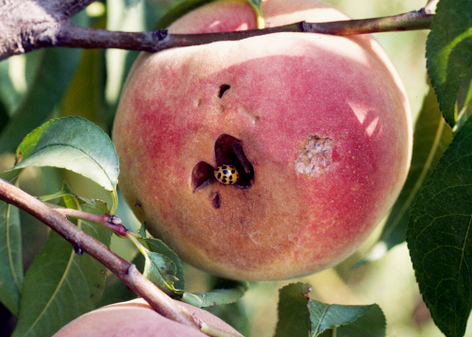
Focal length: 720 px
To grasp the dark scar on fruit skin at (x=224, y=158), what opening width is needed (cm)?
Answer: 1.6 centimeters.
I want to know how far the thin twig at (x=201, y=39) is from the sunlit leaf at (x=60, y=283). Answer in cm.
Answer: 7.7 centimeters.
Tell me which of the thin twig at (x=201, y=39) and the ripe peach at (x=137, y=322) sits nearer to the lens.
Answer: The ripe peach.
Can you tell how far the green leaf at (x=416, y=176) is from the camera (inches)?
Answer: 8.9 inches.
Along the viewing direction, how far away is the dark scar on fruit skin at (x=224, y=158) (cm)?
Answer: 17.8 centimeters.
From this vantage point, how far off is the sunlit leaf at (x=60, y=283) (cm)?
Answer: 19.7 centimeters.
